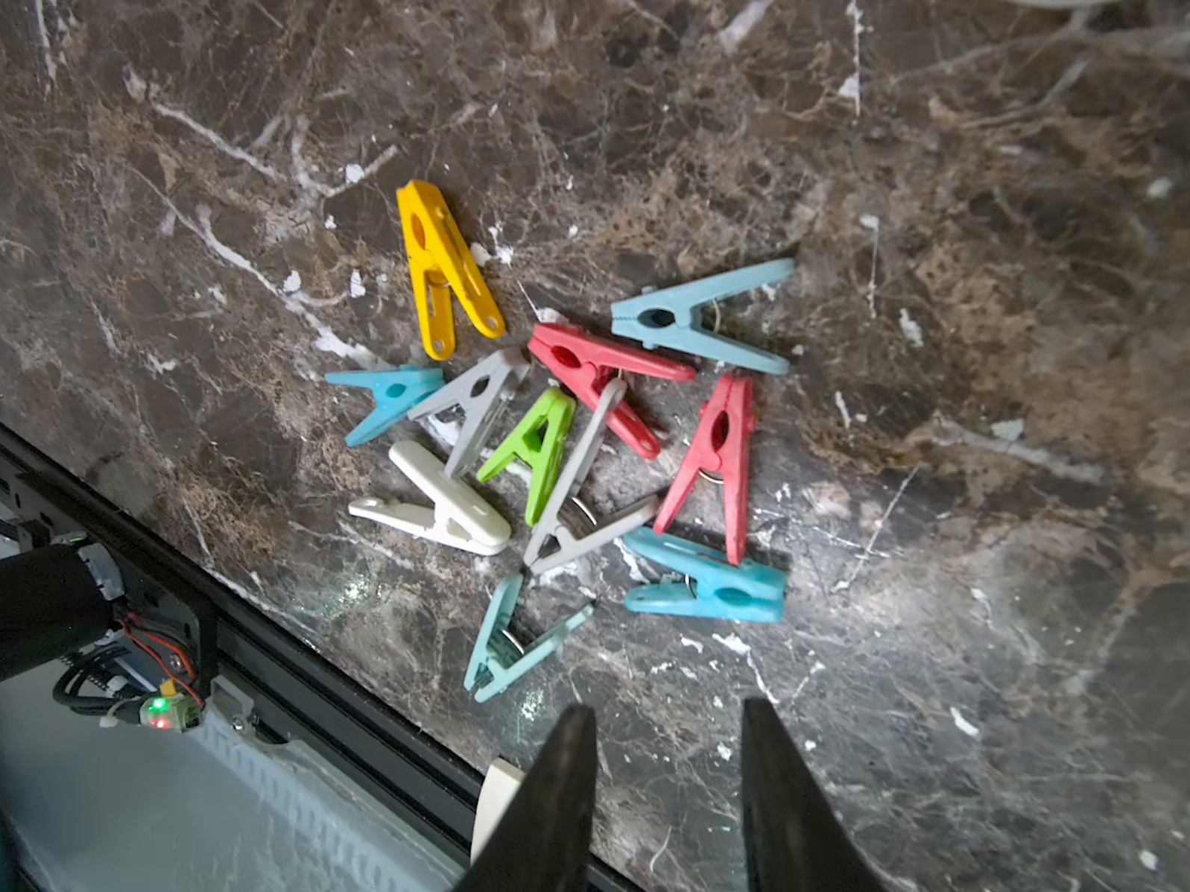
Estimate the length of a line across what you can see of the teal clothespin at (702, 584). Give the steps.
True size ≈ 2.2 cm
Edge pixels: (699, 617), (706, 547)
Apparent size = sqrt((706 - 699)^2 + (617 - 547)^2) = 70 px
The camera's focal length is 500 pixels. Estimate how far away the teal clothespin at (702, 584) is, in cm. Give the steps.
Depth = focal length * true size / apparent size = 500 * 2.2 / 70 = 15.7 cm
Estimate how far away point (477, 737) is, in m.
0.24
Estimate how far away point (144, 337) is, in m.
0.27
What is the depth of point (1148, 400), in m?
0.12
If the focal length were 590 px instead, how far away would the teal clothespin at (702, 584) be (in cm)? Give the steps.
Depth = focal length * true size / apparent size = 590 * 2.2 / 70 = 18.5 cm
